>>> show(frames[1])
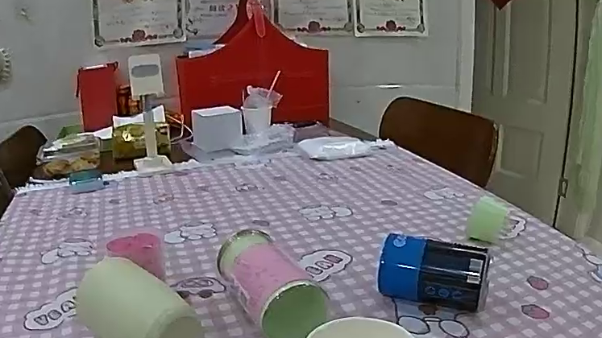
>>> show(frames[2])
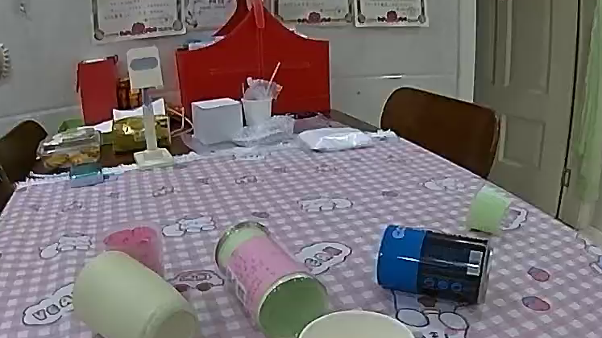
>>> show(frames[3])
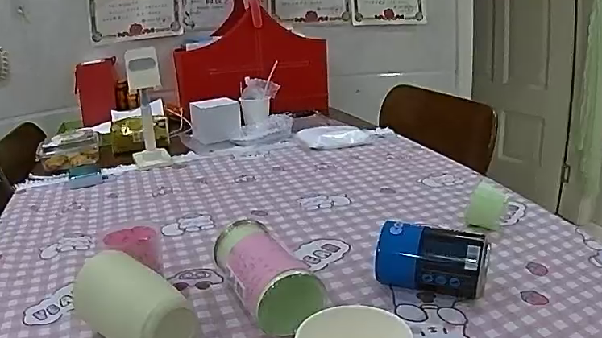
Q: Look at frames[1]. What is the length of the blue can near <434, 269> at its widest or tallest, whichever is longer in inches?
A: 4.3 in.
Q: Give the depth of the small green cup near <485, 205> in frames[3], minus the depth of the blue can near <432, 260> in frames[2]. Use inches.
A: 5.3 in.
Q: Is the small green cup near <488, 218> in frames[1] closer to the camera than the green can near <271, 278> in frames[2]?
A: No.
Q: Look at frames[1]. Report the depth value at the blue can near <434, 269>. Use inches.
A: 18.5 in.
